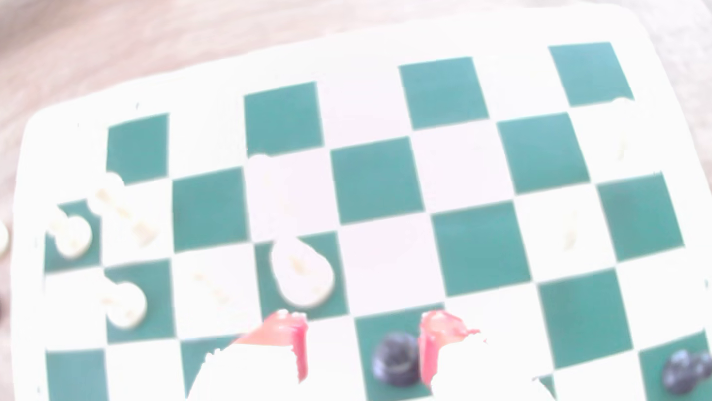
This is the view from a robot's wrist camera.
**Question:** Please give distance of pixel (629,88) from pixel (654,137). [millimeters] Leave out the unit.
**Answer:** 28

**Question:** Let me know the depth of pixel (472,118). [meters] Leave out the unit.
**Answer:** 0.267

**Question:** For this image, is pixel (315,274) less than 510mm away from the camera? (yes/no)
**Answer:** Yes.

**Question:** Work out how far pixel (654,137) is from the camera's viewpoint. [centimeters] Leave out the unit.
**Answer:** 25.4

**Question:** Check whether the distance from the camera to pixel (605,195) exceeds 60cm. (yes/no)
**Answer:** No.

